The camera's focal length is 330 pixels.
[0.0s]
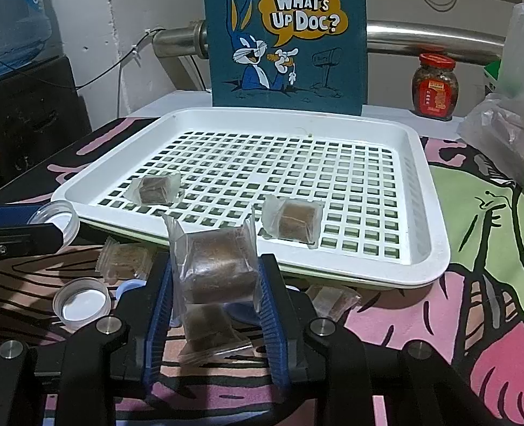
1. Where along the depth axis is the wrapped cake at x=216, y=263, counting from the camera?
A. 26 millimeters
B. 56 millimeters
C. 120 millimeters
C.
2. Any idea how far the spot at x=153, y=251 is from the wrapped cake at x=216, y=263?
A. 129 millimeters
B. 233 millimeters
A.
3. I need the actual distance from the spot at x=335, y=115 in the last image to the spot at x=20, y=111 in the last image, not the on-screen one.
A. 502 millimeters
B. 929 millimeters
A.
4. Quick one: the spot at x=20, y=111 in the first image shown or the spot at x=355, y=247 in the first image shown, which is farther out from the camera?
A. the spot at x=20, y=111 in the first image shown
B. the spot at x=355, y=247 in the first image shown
A.
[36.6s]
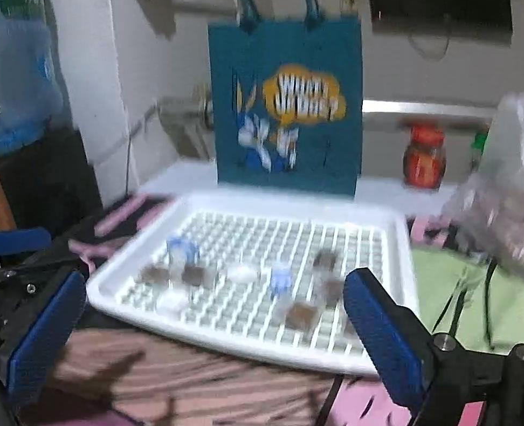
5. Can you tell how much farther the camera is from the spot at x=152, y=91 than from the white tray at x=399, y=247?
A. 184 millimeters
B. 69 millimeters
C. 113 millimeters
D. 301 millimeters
D.
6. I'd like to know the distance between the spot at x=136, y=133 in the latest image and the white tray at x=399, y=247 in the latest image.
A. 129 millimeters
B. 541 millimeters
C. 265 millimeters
B.
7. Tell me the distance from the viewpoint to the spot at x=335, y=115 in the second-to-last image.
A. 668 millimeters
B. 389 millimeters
B.
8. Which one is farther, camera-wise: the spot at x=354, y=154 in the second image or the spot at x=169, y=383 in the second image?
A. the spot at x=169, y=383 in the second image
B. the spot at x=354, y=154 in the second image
B.
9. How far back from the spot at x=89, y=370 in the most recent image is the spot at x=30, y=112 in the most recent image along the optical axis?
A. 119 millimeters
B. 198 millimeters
B.
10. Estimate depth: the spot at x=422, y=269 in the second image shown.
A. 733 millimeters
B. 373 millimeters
B.
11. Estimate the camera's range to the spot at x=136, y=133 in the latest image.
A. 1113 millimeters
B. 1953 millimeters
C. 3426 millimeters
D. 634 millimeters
D.
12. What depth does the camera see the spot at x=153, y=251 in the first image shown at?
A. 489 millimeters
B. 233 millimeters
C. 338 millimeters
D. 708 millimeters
B.
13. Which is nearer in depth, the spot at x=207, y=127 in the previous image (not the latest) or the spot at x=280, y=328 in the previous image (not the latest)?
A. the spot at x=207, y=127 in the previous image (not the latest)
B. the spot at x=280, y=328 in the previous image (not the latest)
B.
